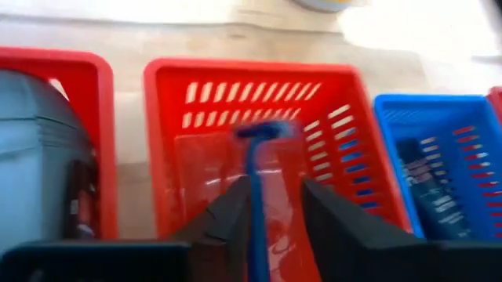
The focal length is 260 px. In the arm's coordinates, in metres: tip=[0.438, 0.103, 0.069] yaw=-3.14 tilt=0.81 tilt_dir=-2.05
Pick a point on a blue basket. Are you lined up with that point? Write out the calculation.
Blue basket: pixel (450, 121)
Going straight down, the gripper lands at: (233, 201)
Gap right in the image ≈ 0.168 m
Gap up in the image ≈ 0.067 m
Image right, in the arm's axes = (cos(yaw), sin(yaw)) = (cos(-3.14), sin(-3.14)) = (-1.000, -0.002)
Image up, in the arm's axes = (-sin(yaw), cos(yaw)) = (0.002, -1.000)
Move = gap right × image right + gap up × image up = 0.168 × (-1.000, -0.002) + 0.067 × (0.002, -1.000) = (-0.168, -0.067) m
New position = tip + move = (0.438, 0.103) + (-0.168, -0.067) = (0.270, 0.036) m
Distance to move = √((-0.168)² + (-0.067)²) = 0.181 m
Lined up (within 0.02 m)? 0.181 ≥ 0.02, so no
